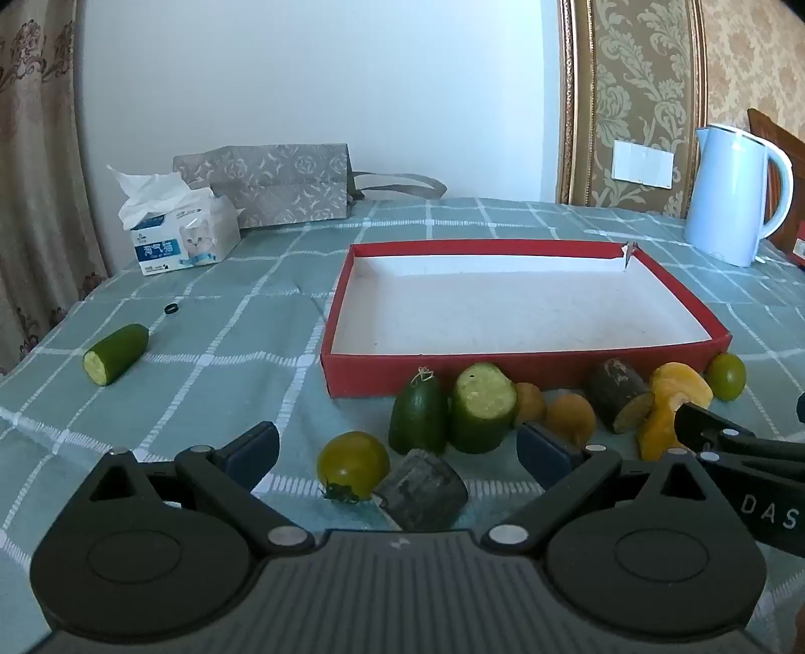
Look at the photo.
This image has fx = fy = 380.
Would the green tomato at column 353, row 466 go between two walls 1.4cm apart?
No

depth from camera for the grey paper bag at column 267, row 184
51.8cm or so.

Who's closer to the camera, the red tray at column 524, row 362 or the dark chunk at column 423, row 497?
The dark chunk, by the look of it.

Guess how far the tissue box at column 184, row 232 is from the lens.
It's 41.1cm away.

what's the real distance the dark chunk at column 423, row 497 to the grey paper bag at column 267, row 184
Close to 52.2cm.

